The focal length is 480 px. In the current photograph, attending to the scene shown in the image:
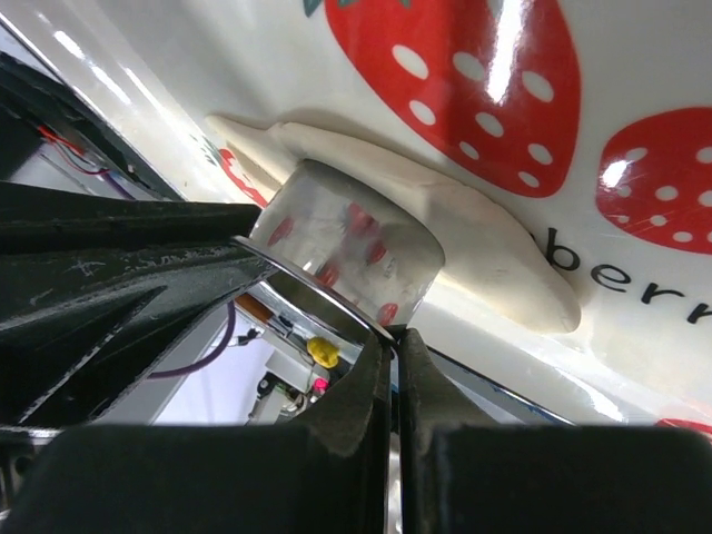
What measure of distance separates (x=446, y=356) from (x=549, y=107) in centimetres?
22.9

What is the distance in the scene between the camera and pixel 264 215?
14.1 cm

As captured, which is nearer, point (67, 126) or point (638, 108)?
point (638, 108)

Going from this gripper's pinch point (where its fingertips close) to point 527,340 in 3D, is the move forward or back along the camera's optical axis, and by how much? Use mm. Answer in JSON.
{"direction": "forward", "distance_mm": 22}

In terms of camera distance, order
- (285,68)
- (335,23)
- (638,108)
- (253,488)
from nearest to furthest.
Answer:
(253,488) < (638,108) < (335,23) < (285,68)

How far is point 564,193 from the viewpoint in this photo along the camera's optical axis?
8.5 centimetres

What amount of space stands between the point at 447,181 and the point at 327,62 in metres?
0.04

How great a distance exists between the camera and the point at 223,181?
0.24 meters

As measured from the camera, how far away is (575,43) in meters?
0.06

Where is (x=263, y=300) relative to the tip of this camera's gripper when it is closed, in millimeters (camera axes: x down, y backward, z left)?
(29, -554, 144)

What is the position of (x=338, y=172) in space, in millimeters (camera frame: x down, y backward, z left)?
(-25, -130, 4)

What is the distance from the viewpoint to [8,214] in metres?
0.11

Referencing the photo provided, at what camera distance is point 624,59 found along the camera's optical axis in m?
0.06

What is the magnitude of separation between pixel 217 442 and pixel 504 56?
63mm

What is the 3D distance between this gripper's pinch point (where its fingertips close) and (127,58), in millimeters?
130

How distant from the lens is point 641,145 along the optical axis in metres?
0.07

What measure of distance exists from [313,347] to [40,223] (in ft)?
1.89

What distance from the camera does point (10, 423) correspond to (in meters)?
0.13

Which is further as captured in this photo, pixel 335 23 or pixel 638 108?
pixel 335 23

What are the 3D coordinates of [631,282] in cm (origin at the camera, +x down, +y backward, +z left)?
(0.3, -9.6, -5.8)

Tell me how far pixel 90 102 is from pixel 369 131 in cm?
21.6

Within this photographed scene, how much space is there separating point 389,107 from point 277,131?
0.05 metres

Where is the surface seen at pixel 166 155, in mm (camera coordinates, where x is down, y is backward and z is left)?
(-59, -266, 100)

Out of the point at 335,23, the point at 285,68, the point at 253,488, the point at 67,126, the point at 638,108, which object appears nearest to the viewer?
the point at 253,488

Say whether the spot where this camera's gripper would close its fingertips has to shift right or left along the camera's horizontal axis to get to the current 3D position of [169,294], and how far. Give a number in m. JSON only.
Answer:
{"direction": "left", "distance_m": 0.064}

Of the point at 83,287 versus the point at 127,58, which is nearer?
the point at 83,287

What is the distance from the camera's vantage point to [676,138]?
6.1 centimetres
